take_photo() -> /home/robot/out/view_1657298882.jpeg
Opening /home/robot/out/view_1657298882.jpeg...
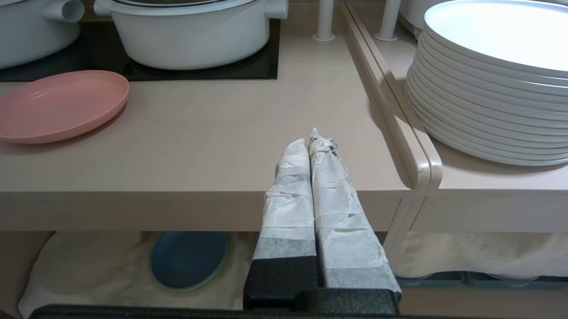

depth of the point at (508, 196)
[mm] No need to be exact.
314mm

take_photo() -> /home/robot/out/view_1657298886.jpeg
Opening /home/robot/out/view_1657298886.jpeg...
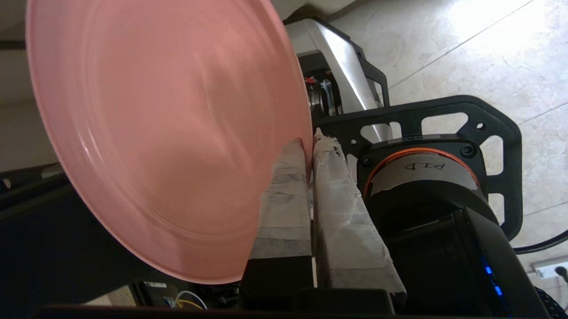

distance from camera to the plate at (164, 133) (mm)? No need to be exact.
201mm

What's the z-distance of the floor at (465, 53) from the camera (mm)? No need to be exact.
842mm

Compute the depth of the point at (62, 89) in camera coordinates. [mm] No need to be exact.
181mm

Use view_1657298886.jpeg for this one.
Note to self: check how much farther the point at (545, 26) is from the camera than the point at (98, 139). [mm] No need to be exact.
555mm

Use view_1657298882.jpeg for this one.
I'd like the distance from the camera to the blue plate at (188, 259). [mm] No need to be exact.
663mm

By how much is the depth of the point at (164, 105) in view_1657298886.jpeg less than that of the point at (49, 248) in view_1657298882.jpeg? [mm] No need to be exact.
517mm

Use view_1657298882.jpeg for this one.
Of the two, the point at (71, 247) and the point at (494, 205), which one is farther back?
the point at (71, 247)

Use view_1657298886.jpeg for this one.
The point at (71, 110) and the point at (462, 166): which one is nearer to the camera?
the point at (71, 110)

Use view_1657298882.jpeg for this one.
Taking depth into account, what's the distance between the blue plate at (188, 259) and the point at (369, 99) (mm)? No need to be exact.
532mm

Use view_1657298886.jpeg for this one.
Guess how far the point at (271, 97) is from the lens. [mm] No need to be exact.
150mm

